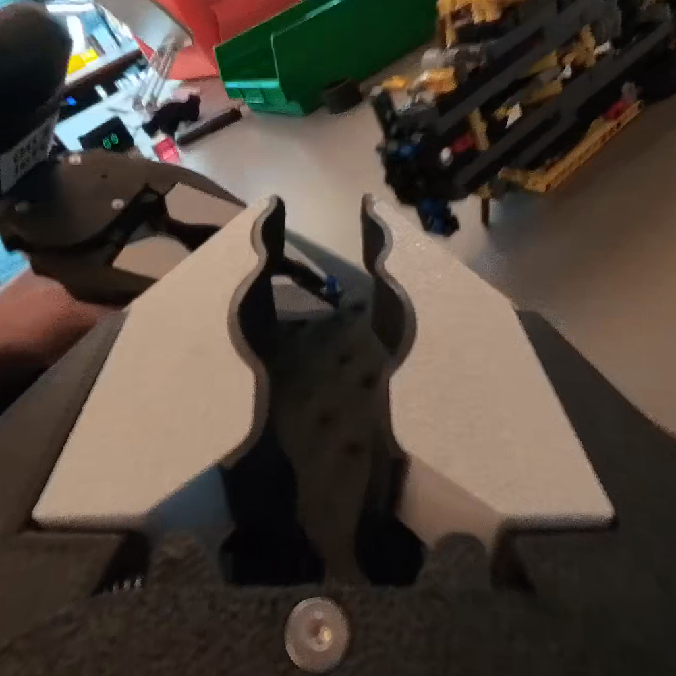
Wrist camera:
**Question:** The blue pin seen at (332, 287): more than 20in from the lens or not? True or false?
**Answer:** false

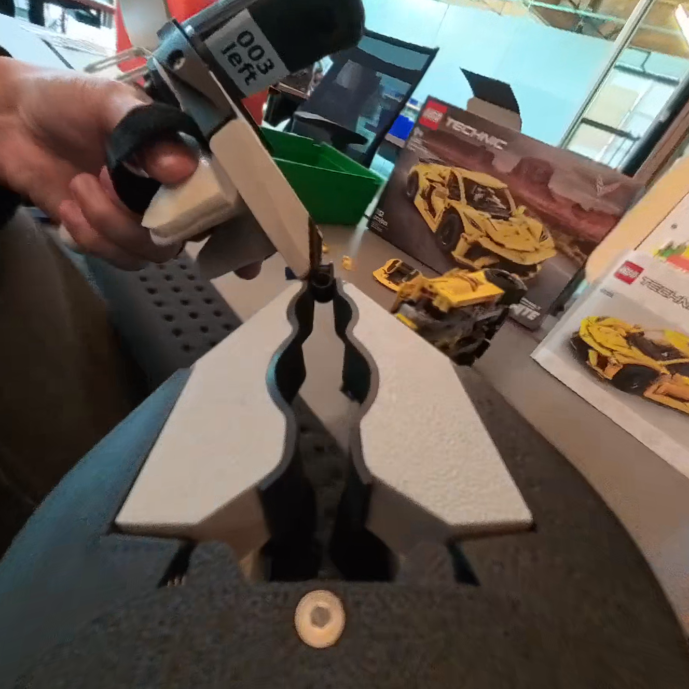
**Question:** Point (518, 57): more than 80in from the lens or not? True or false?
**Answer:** true

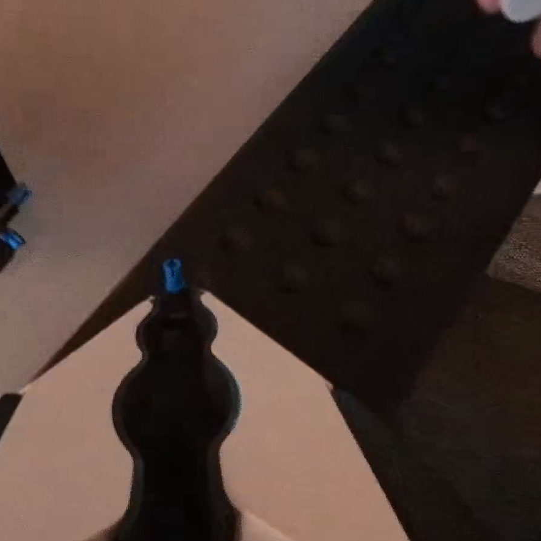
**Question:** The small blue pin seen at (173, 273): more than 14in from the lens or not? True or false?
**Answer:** false

